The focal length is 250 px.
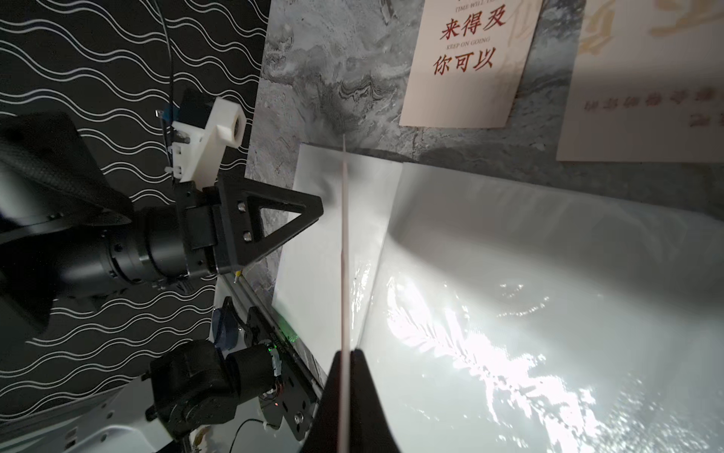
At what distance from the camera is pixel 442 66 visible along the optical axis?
0.696ft

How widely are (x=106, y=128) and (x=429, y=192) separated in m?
0.511

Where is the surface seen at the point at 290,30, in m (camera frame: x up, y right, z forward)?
(0.275, -0.093, 0.389)

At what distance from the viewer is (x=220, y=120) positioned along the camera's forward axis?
21.1 cm

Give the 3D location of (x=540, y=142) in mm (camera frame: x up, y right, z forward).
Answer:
(48, 123, 164)

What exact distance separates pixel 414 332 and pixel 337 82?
27.2cm

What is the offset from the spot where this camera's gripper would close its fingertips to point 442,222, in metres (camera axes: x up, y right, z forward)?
(0.050, 0.067, 0.091)

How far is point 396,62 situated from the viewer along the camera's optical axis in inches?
9.70

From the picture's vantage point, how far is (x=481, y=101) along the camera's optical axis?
0.619 ft

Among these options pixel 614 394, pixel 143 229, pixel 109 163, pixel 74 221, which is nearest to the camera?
pixel 614 394

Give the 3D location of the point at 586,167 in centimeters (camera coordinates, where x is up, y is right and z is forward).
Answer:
(2.9, 13.8, 14.8)

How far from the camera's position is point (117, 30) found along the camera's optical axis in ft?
1.245

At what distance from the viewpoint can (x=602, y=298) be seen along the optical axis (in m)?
0.132

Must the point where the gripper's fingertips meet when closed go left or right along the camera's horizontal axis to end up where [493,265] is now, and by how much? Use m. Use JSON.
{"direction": "right", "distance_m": 0.093}

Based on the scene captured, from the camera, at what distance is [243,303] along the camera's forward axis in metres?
0.487

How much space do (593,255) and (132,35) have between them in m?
0.606

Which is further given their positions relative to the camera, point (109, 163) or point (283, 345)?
point (109, 163)

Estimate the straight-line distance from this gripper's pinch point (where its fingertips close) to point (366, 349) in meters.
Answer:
0.152

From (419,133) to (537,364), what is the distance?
0.586 feet

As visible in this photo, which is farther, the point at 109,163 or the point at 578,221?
the point at 109,163

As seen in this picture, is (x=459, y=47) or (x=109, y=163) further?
(x=109, y=163)

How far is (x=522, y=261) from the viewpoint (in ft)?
0.506

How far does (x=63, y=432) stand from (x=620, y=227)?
1.554 ft

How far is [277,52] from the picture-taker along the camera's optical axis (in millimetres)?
417

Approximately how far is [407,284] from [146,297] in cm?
56.3

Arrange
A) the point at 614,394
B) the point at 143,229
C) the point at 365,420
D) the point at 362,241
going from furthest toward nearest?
1. the point at 362,241
2. the point at 143,229
3. the point at 614,394
4. the point at 365,420

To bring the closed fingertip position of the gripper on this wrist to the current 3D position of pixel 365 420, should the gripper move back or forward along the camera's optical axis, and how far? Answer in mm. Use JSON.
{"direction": "back", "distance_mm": 32}
